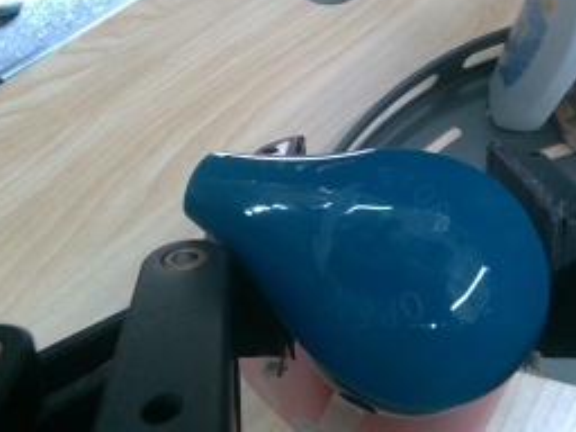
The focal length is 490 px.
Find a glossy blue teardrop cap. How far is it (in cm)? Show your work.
Position in the image: (381, 241)
Edges: (310, 158), (501, 382)
Span in pixels = √((501 - 310)² + (382 - 158)²) = 294 px
True span ≈ 4.6 cm
Depth = focal length × true span / span in pixels = 490 × 4.6 / 294 = 7.7 cm
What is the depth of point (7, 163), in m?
0.30
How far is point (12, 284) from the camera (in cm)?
26.6
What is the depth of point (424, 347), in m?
0.07
